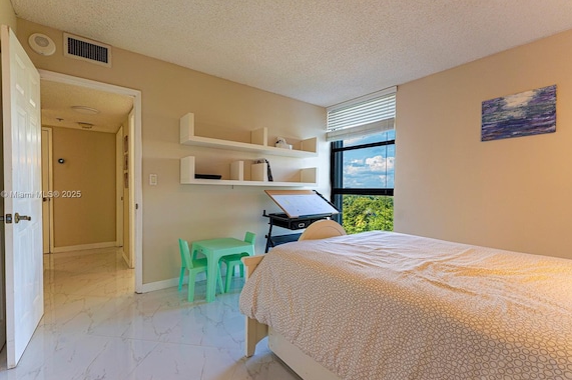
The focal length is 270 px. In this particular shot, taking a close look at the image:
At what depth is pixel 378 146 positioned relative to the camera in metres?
3.74

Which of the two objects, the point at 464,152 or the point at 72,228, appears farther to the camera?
the point at 72,228

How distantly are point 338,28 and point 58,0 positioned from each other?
81.7 inches

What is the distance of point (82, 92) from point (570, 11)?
4.35 metres

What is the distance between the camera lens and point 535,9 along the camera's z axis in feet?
6.66

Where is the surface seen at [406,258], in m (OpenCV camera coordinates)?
(0.68, 0.39, 1.57)

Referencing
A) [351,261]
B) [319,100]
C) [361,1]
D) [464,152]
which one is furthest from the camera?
[319,100]

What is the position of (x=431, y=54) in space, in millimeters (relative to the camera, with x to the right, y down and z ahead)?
(1373, -1287, 2667)

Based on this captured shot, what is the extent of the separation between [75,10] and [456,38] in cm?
305

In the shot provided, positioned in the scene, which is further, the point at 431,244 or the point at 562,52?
the point at 562,52

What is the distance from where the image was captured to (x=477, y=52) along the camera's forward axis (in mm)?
2626

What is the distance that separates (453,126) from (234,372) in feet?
9.96

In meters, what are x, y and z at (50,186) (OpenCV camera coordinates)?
(-3.87, -0.05, 4.25)

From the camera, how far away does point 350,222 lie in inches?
164

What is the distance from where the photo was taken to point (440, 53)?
2647 millimetres

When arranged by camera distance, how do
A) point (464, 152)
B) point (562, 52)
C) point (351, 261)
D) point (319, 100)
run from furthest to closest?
1. point (319, 100)
2. point (464, 152)
3. point (562, 52)
4. point (351, 261)

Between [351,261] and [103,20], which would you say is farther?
[103,20]

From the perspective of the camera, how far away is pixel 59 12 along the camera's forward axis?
201 centimetres

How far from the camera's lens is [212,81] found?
10.4 ft

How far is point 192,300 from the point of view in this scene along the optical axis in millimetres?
2553

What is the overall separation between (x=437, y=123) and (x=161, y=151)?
9.85 feet

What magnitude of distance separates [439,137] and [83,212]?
5499 mm

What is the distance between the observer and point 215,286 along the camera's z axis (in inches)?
106
